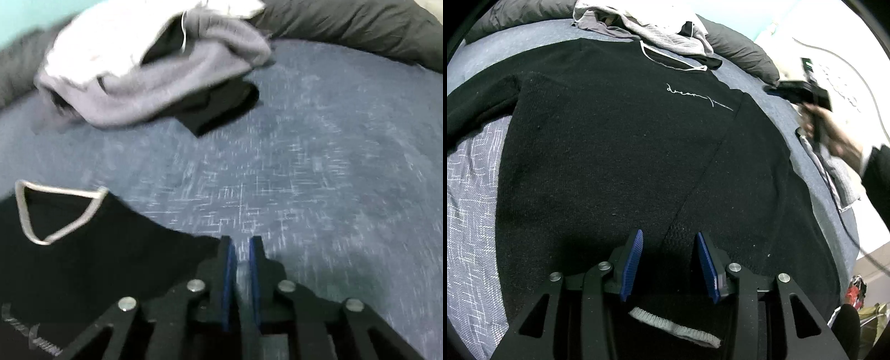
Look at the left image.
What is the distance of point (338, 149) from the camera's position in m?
0.23

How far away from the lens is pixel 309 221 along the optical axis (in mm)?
183

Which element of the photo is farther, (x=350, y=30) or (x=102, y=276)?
(x=350, y=30)

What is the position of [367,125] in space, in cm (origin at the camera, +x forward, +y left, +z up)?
(25.3, -20.1, 7.9)

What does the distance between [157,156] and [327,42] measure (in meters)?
0.47

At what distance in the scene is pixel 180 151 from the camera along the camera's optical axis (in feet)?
0.84

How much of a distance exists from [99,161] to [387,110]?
1.424ft

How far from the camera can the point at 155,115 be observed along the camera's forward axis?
0.997ft

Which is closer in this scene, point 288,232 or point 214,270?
point 214,270

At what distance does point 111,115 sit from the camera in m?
0.31

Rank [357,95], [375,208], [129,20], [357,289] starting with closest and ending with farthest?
[357,289]
[375,208]
[357,95]
[129,20]

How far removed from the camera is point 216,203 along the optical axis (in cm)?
20.6

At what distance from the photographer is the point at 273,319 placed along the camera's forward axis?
0.06 m

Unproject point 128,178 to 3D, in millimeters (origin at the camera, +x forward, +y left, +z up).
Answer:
(239, 107, 2)

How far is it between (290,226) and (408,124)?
0.27 metres

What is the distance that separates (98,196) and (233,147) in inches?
6.17

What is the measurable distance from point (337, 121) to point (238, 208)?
0.19m

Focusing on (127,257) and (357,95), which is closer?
(127,257)

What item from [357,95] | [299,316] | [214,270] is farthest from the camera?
[357,95]

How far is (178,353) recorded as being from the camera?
1.82 inches

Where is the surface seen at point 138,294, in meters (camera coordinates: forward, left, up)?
(0.142, 0.064, -0.085)

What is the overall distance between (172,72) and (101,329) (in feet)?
1.10

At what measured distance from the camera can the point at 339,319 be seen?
0.193 feet
